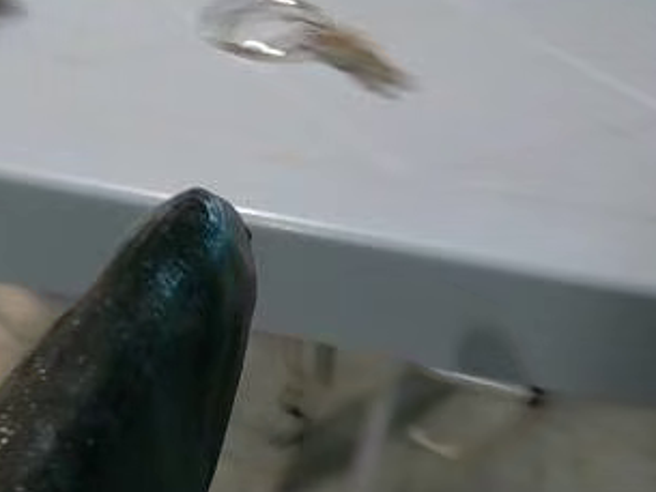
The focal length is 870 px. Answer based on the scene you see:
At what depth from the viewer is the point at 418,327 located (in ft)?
0.779

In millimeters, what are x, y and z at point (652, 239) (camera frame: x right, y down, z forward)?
(94, -2, 244)

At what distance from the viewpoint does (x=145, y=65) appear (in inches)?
12.20

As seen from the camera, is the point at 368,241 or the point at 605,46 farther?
the point at 605,46

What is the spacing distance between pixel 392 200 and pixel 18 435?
19.4cm

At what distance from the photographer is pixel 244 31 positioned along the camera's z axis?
33.8 centimetres

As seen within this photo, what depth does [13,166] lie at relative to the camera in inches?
10.03

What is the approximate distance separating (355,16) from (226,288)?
285mm

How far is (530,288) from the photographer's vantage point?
229 mm

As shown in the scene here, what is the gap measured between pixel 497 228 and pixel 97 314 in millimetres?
181

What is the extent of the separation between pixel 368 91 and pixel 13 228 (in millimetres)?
123

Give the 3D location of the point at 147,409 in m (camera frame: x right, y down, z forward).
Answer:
(-0.014, 0.013, 0.072)

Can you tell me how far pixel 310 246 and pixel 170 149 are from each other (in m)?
0.061

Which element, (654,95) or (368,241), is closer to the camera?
(368,241)

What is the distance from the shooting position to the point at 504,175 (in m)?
0.268

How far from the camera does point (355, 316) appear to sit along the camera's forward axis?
240 mm

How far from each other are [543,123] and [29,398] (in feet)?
0.839

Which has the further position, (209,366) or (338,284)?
(338,284)

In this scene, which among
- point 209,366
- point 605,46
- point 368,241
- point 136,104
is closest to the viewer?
point 209,366

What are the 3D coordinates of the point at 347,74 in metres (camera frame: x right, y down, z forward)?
(0.008, -0.062, 0.315)

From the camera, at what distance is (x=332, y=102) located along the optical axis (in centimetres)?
29.8

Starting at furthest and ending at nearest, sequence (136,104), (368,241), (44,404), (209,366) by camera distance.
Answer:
(136,104)
(368,241)
(209,366)
(44,404)

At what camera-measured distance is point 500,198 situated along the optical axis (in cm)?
25.7
